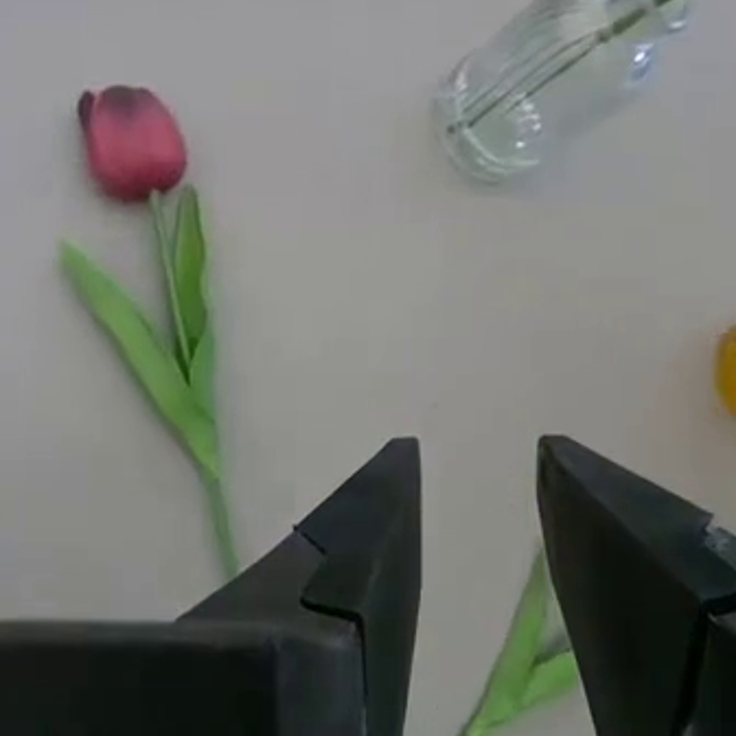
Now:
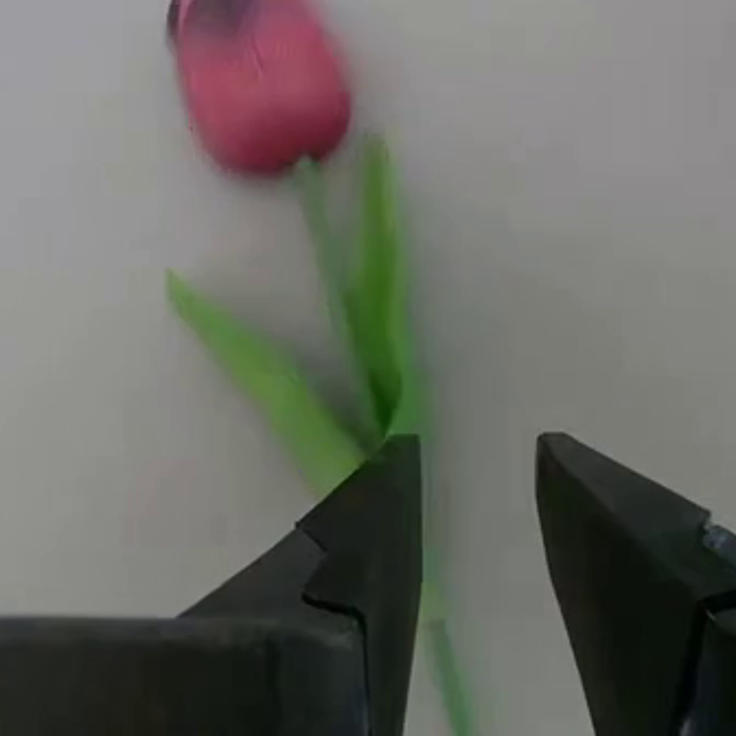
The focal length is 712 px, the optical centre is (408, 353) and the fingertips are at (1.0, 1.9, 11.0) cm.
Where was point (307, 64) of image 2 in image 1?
[168, 141]
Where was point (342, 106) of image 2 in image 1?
[182, 168]
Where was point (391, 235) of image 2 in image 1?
[204, 243]
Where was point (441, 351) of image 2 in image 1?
[226, 320]
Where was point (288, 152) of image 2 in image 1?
[149, 186]
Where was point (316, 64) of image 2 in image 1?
[172, 142]
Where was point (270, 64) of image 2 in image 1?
[147, 137]
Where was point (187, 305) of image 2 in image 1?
[73, 265]
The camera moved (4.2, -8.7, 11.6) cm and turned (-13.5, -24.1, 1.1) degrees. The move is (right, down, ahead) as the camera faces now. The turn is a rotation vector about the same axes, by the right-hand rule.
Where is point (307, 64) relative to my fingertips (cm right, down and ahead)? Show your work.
In image 1: (168, 141)
Lens distortion: small
Without the rotation = (168, 141) rotated by (13.5, 24.1, -1.1) degrees = (463, -42)
Shift in x = 463 - 307 = 156 px
Pixels from centre = 463 - 408 = 55 px
Depth = (focal length * move right - pixels from centre * move ahead) / shift = (712 * 4.2 - 55 * 11.6) / 156 = (2990.4 - 638) / 156 = 2352.4 / 156 = 15.1 cm
Right of the camera = (x - centre x) * depth / focal length = (307 - 408) * 15.1 / 712 = -2.1 cm
Down from the camera = (y - centre y) * depth / focal length = (64 - 353) * 15.1 / 712 = -6.1 cm
From the fingertips = (right, down, depth) - fingertips = (-2.1, -6.1, 15.1) - (1.0, 1.9, 11.0) = (-3.1, -8.0, 4.1) cm
If I closed now, would that point be between the fingertips? no
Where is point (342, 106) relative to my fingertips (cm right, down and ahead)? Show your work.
In image 1: (182, 168)
Lens distortion: small
Without the rotation = (182, 168) rotated by (13.5, 24.1, -1.1) degrees = (479, -14)
Shift in x = 479 - 342 = 137 px
Pixels from centre = 479 - 408 = 71 px
Depth = (focal length * move right - pixels from centre * move ahead) / shift = (712 * 4.2 - 71 * 11.6) / 137 = (2990.4 - 823.6) / 137 = 2166.8 / 137 = 15.8 cm
Right of the camera = (x - centre x) * depth / focal length = (342 - 408) * 15.8 / 712 = -1.5 cm
Down from the camera = (y - centre y) * depth / focal length = (106 - 353) * 15.8 / 712 = -5.5 cm
From the fingertips = (right, down, depth) - fingertips = (-1.5, -5.5, 15.8) - (1.0, 1.9, 11.0) = (-2.5, -7.4, 4.8) cm
If I closed now, would that point be between the fingertips? no
